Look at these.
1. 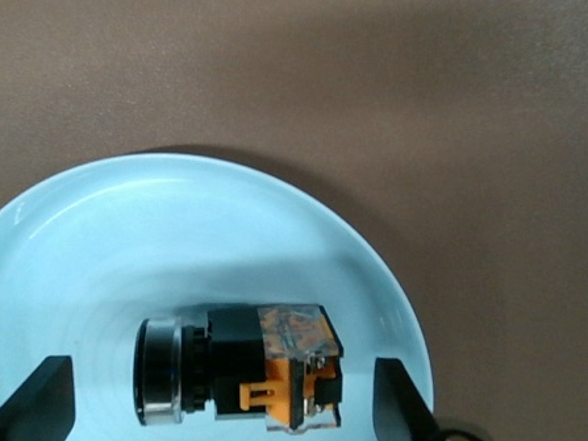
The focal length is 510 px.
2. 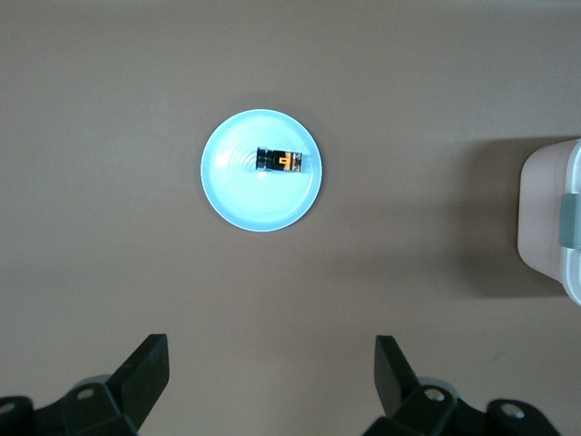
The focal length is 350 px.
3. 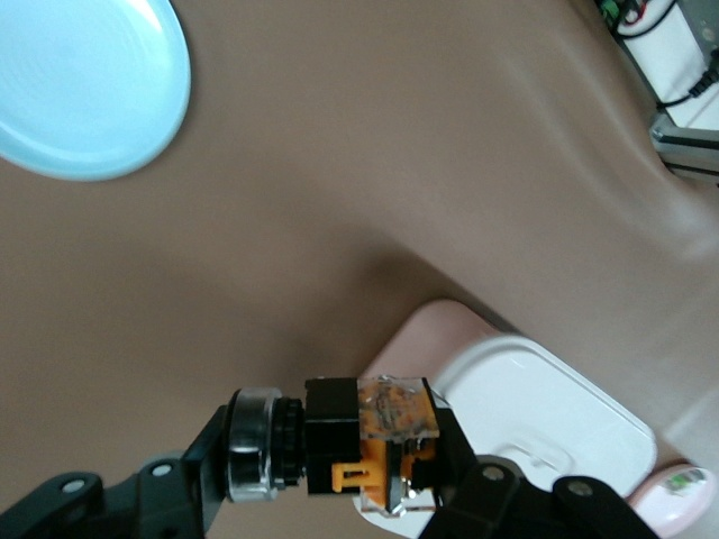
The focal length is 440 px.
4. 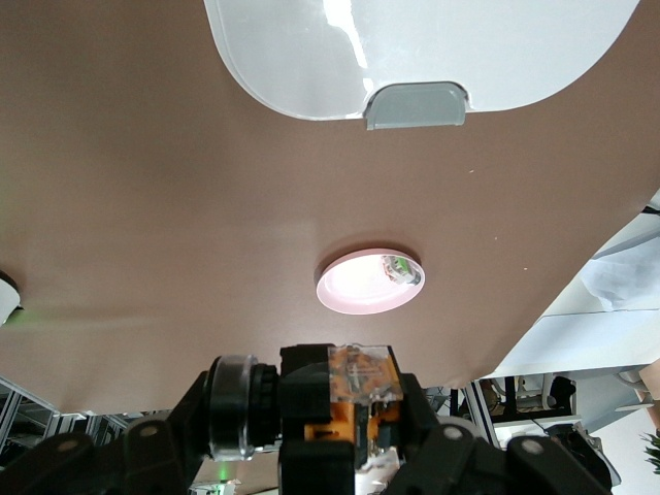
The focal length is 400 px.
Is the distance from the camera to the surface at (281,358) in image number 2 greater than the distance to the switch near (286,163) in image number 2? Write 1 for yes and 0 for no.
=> 1
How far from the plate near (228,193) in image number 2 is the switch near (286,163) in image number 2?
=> 10.8cm
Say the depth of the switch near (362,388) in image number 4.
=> 13.0cm
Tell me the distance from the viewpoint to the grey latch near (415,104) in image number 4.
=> 24.8cm
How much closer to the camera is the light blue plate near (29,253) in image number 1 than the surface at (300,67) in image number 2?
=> 35.5cm
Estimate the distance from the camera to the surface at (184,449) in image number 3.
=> 50.8cm
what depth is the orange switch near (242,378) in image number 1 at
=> 16.1cm
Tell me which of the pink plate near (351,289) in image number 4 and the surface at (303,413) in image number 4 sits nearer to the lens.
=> The surface at (303,413) in image number 4
